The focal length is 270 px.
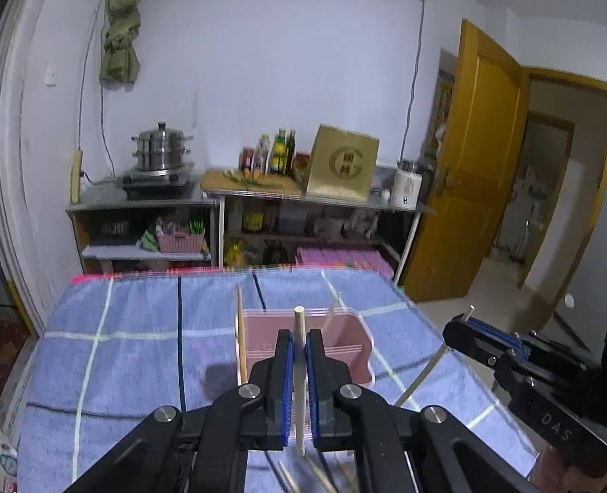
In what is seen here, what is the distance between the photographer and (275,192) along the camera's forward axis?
115.6 centimetres

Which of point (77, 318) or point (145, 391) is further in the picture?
point (77, 318)

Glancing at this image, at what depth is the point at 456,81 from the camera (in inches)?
45.21

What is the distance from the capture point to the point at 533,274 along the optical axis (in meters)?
2.252

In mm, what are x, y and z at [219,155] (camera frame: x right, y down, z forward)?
(-470, -520, 1443)

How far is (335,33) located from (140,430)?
178.3cm

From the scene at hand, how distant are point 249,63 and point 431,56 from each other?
1.193 meters

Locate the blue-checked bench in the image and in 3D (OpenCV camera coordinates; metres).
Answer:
(127, 356), at (-0.279, 0.168, 0.340)

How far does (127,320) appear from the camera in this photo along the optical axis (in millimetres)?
405

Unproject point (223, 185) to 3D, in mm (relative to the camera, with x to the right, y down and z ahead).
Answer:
(-341, -264, 1120)

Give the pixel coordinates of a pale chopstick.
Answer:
[299, 378]

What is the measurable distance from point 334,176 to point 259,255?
72.4 centimetres

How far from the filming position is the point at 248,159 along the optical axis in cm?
146.7

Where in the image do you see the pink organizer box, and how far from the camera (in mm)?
(351, 347), 296 mm

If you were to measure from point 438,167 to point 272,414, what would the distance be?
160.3cm

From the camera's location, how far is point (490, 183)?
60.02 inches

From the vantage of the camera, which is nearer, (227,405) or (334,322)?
(227,405)

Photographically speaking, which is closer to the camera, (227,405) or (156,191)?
(227,405)

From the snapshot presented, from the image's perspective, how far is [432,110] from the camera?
1.569m

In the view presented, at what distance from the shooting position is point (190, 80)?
120.3 centimetres
